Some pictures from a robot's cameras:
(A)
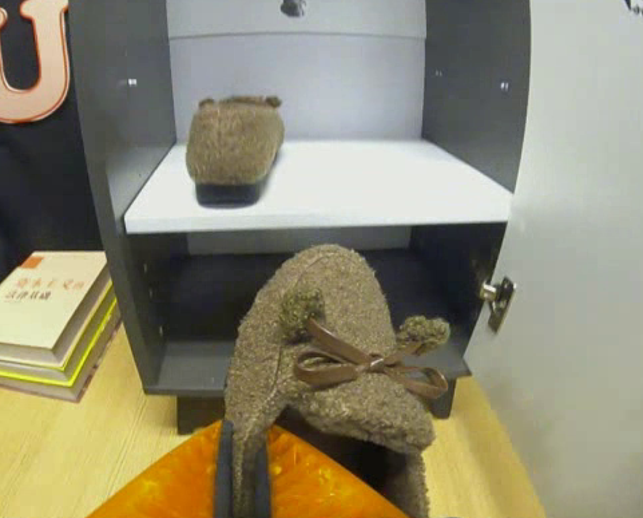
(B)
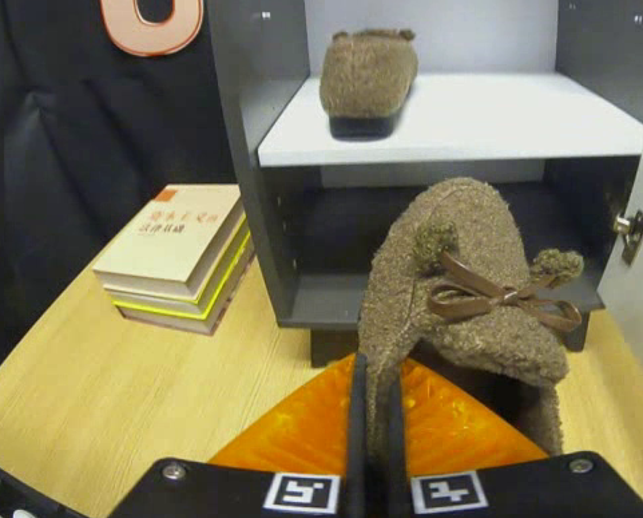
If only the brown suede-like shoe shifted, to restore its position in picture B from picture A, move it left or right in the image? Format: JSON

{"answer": "right"}

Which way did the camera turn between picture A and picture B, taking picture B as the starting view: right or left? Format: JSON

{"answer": "right"}

